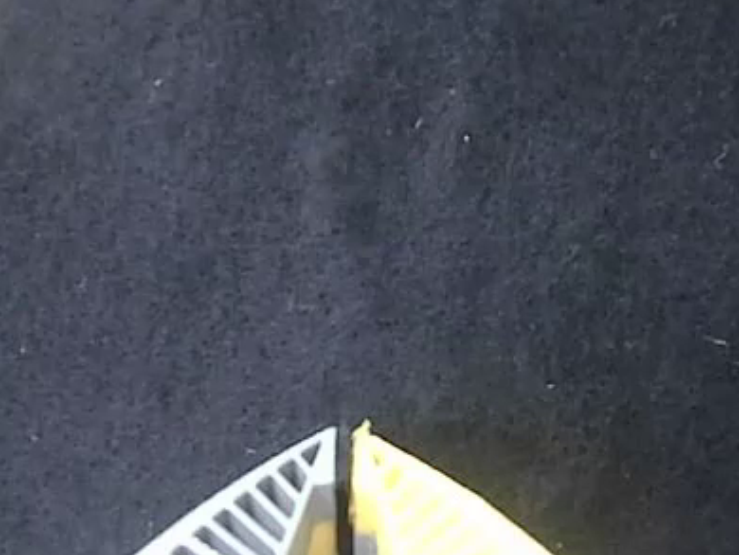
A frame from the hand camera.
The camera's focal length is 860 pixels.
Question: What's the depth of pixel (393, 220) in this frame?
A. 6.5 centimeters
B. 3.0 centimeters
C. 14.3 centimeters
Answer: C

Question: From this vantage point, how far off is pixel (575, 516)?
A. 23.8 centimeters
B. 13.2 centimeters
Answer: B

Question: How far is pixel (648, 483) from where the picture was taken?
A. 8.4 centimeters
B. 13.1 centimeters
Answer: B

